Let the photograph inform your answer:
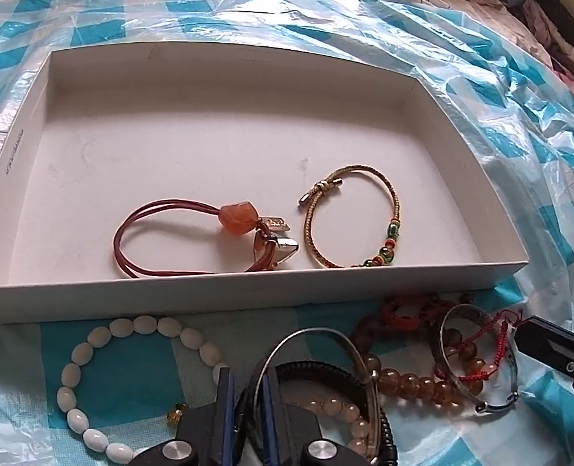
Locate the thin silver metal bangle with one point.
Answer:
[321,338]

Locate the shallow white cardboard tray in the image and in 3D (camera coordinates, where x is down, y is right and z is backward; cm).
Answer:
(21,142), at (-5.6, -14.0, -15.4)

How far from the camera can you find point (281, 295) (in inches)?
5.84

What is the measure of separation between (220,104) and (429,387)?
21.3cm

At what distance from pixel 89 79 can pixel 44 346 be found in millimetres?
184

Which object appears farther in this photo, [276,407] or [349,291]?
[349,291]

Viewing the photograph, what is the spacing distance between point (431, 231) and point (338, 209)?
2.66 inches

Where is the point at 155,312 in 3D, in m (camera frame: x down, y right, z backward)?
(0.031, -0.052, -0.135)

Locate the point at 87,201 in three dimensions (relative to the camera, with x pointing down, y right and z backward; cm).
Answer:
(-1.9, -10.2, -16.6)

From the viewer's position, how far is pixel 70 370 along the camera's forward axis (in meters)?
0.113

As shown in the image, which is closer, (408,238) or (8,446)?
(8,446)

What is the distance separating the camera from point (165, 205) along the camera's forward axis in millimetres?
171

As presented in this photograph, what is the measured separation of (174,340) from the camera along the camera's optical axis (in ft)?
0.449

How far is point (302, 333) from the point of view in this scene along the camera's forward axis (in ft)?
0.508

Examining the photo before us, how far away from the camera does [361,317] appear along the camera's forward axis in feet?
0.553

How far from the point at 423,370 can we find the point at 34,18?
56.3 cm

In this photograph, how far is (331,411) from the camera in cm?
13.5

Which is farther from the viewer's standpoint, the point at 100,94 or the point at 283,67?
the point at 283,67

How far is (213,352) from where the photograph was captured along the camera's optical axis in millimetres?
136
